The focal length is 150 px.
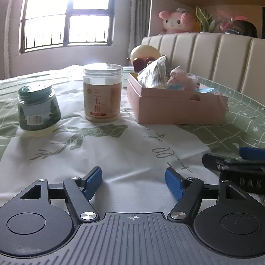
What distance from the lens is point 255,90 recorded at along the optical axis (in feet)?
1.554

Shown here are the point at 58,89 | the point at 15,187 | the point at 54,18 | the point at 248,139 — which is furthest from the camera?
the point at 54,18

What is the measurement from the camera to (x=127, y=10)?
1747 millimetres

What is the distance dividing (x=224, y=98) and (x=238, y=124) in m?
0.085

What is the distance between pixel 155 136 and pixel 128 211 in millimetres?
132

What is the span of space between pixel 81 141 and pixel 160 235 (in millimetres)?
182

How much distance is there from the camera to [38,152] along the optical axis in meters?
0.175

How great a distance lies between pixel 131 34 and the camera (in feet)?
6.202

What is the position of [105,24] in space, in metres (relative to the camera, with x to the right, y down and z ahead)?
(-0.416, -1.625, 1.840)

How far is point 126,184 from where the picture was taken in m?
0.147

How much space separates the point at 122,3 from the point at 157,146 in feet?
8.040

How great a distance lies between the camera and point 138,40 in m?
1.922

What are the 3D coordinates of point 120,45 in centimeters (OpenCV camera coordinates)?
(-17.4, -130.6, 201.4)

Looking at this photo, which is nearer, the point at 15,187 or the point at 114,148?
the point at 15,187

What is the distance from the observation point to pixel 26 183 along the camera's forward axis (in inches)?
4.96

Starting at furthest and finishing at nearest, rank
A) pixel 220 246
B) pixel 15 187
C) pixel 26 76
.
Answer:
pixel 26 76 → pixel 15 187 → pixel 220 246

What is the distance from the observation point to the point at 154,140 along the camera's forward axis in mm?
219

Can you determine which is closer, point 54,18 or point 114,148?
point 114,148

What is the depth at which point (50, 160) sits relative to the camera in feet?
0.542

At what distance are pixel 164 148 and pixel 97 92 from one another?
143mm

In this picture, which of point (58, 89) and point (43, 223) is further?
point (58, 89)

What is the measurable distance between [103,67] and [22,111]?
15.7 cm

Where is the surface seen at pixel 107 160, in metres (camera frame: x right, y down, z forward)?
(-0.030, 0.033, 0.178)
